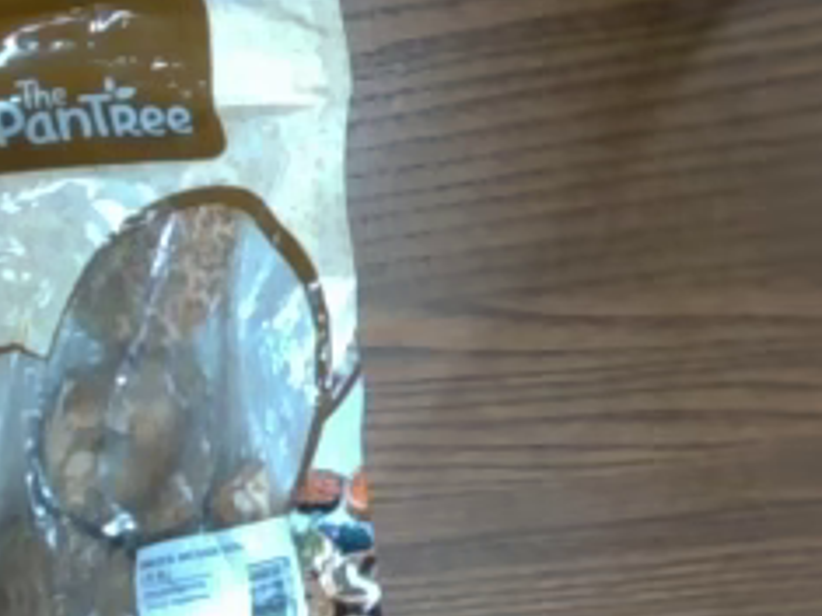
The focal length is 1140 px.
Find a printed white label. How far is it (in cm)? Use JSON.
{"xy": [222, 579], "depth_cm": 31.5}
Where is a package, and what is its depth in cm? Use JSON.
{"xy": [64, 106], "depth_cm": 29.6}
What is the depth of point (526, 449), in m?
0.36
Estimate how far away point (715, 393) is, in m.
0.37
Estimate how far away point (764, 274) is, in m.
0.37
